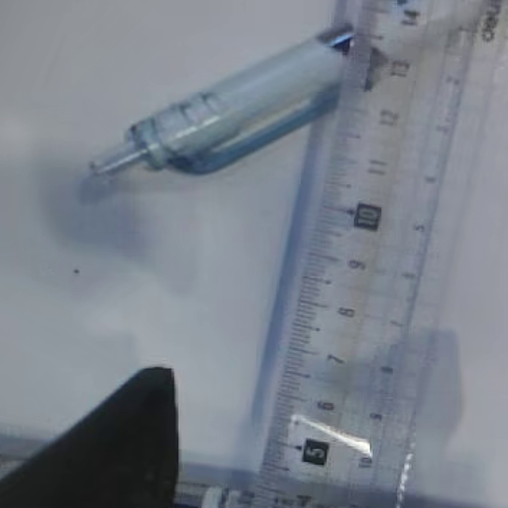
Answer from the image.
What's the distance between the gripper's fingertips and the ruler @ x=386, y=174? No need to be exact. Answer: I estimate 5 cm.
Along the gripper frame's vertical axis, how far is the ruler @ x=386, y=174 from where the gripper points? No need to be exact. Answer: It's 3 cm up in the gripper's frame.
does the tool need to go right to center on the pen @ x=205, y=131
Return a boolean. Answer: False
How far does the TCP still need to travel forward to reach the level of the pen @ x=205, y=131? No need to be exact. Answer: It's 4 cm.
